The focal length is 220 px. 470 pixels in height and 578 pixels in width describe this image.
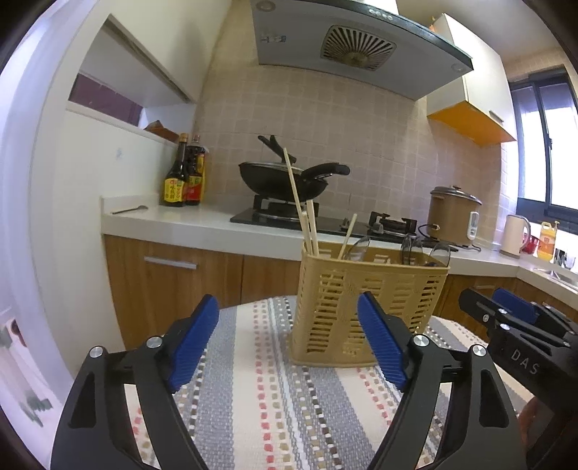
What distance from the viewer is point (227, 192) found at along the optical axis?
1009 mm

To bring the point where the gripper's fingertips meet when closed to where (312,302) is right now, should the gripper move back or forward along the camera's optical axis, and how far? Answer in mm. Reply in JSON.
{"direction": "forward", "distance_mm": 96}

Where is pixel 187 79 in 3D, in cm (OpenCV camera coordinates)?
(-43.6, -68.9, 70.0)

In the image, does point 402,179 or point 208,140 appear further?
point 402,179

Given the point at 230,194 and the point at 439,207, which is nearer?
the point at 439,207

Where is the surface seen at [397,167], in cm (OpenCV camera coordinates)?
(57.4, -38.1, 102.5)

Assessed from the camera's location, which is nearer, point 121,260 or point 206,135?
point 121,260

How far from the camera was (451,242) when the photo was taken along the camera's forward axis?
0.78m

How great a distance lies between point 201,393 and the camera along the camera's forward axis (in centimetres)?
18.0

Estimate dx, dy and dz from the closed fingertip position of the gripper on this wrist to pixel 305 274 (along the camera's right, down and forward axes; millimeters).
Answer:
(18, 1, 94)

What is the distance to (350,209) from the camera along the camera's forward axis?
3.479 ft

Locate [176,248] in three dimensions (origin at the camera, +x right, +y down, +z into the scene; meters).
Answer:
(-0.255, 0.021, 0.458)

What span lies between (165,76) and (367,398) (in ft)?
3.44

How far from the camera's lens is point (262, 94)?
0.92 m

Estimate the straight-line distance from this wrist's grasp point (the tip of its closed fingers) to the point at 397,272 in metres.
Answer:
0.14

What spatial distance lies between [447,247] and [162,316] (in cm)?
89.2

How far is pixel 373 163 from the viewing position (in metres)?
1.02

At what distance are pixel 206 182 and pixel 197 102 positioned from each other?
0.42m

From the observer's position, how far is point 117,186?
0.47 meters

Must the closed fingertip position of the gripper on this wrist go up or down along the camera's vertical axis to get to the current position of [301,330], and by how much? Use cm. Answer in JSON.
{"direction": "down", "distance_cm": 6.9}

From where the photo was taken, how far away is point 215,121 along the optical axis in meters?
0.93

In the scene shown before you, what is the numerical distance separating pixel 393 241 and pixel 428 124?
0.94 m

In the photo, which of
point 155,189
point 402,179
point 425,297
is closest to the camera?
point 425,297

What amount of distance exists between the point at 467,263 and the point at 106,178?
103.8 cm

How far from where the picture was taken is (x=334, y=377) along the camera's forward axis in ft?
0.75

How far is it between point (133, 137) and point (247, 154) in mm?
562

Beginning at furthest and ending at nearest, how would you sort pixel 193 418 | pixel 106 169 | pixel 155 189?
1. pixel 155 189
2. pixel 106 169
3. pixel 193 418
